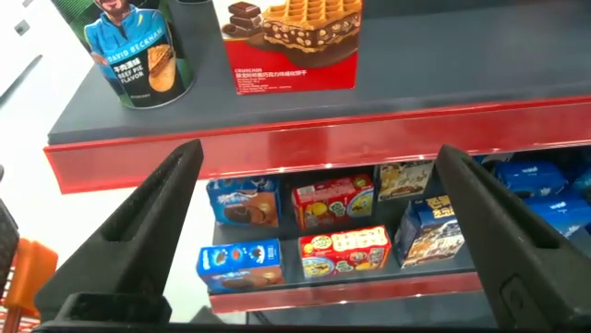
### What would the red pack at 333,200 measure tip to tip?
Around 14.8 centimeters long.

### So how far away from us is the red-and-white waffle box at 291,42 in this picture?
Its depth is about 21.0 centimeters.

